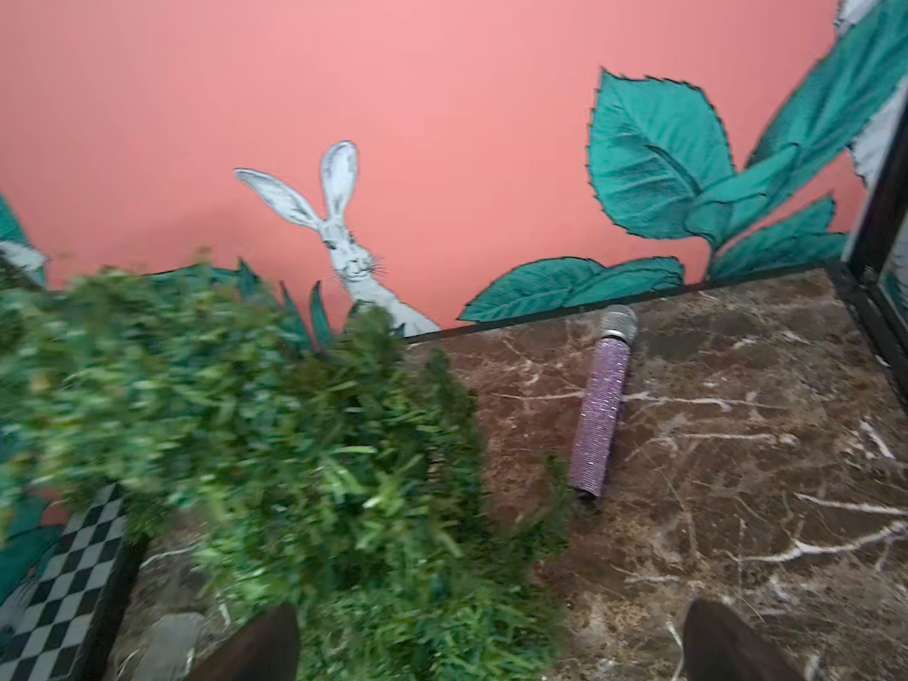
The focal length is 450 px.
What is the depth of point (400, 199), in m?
0.586
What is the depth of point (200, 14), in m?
0.453
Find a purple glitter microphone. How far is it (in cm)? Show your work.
Pixel: (602, 396)
Endpoints: (581, 495), (622, 306)
Apparent span = √((622 - 581)² + (495 - 306)²) = 193 px
Actual span ≈ 22.9 cm
Depth = focal length · actual span / apparent span = 450 · 22.9 / 193 = 53.4 cm
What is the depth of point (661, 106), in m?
0.480
